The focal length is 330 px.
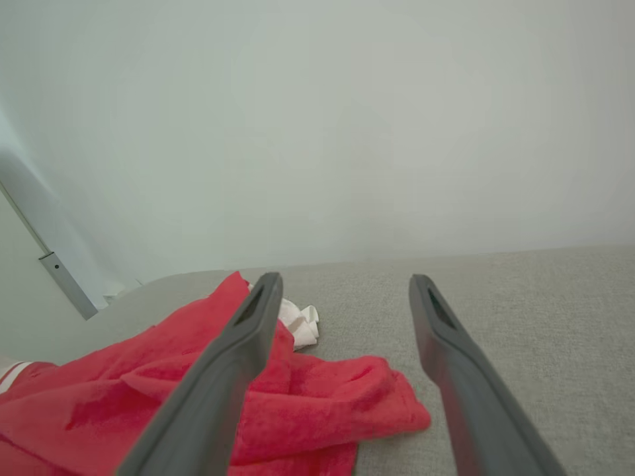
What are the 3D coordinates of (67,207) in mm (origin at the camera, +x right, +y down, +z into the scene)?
(-794, -96, 1091)

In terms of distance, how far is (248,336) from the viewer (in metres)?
0.08

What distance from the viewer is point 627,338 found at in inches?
7.61

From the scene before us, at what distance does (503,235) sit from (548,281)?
335 mm

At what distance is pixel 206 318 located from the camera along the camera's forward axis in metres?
0.24

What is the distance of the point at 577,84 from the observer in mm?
419

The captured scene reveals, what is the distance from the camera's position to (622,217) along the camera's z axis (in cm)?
47.5

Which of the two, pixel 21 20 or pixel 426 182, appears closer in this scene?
pixel 426 182

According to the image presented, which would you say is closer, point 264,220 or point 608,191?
point 608,191

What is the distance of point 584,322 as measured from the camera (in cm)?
21.6

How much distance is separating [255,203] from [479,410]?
2.436 feet

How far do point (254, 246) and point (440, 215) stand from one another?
470 mm

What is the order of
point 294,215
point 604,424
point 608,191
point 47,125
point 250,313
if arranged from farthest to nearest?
point 47,125 > point 294,215 > point 608,191 > point 604,424 > point 250,313

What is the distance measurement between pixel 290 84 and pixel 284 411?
0.57 metres

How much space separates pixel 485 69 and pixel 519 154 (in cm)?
14.4

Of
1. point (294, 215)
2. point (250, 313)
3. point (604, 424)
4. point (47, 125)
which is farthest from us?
point (47, 125)

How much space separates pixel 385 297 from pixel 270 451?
0.19 metres

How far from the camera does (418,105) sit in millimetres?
524

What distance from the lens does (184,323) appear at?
244 mm

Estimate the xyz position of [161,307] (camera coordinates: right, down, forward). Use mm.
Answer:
(-220, 99, 479)

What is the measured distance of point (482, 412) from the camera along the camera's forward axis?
0.06m

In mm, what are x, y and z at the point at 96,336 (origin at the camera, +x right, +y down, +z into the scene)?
(-303, 135, 468)

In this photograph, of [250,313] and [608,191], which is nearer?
[250,313]
